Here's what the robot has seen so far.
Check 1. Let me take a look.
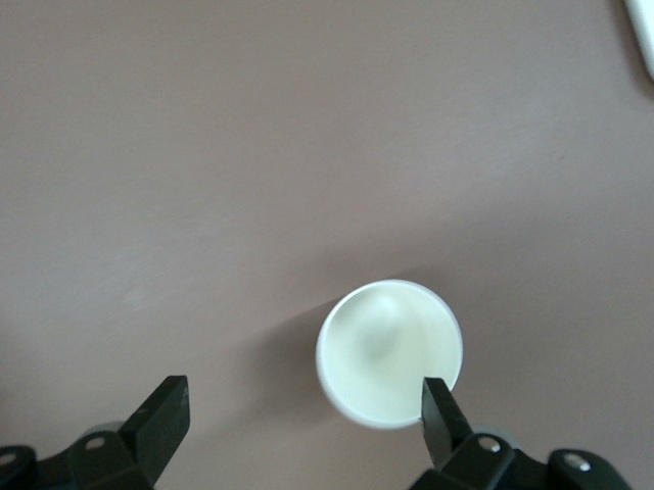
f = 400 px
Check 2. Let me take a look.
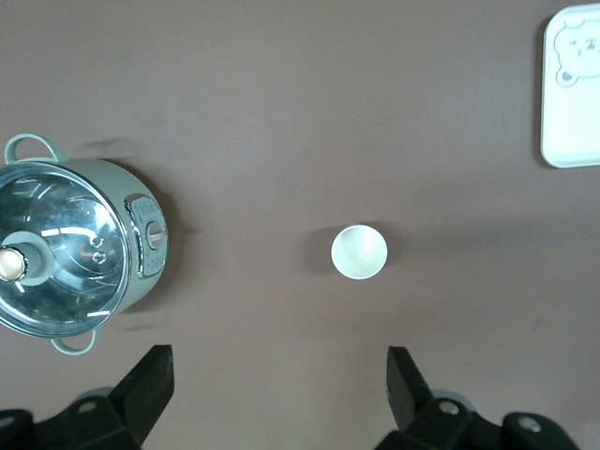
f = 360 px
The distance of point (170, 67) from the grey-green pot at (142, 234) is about 265 millimetres.
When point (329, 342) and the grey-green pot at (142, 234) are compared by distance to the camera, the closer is the grey-green pot at (142, 234).
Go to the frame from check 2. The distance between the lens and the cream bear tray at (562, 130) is 540 millimetres.
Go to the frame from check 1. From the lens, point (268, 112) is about 291 millimetres away.
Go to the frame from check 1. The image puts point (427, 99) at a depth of 305 millimetres.
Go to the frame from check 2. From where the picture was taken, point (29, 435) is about 99 millimetres away.
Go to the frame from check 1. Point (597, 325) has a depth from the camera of 311 millimetres.
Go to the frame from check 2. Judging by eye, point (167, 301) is 625 millimetres from the camera.
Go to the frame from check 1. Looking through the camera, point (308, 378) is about 286 millimetres away.
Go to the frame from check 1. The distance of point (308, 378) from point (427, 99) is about 229 millimetres.
